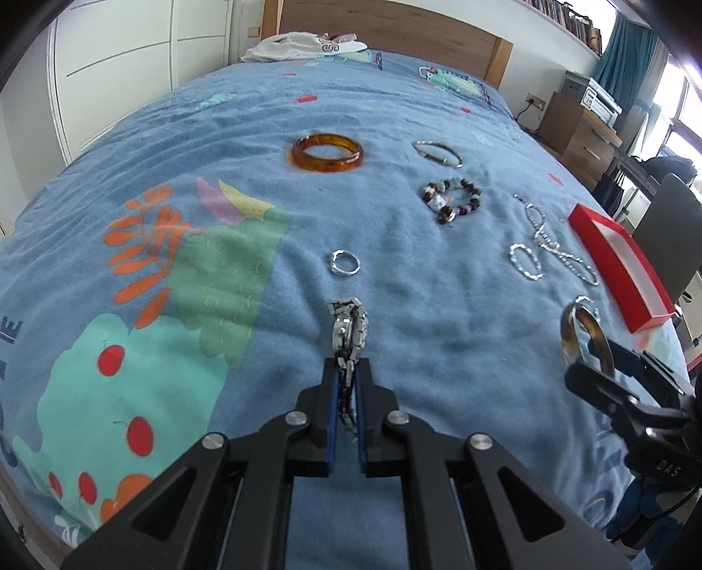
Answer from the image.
The distance between the lens and the spot at pixel column 500, row 215 is 9 inches.
The estimated depth of the spot at pixel column 308, row 247 from the camera is 7 inches.
Along the optical axis, the spot at pixel column 478, row 238 is offset behind the spot at pixel column 385, row 377 by 3 inches.
Seen from the camera, the spot at pixel column 288, row 389 lies at a depth of 5 inches.
Straight-line distance, the spot at pixel column 236, row 465 to the spot at pixel column 308, row 247: 6 inches.
The depth of the spot at pixel column 510, row 467 is 2 inches.
The actual distance between the spot at pixel column 510, row 467 and the spot at pixel column 385, row 377 is close to 3 inches.
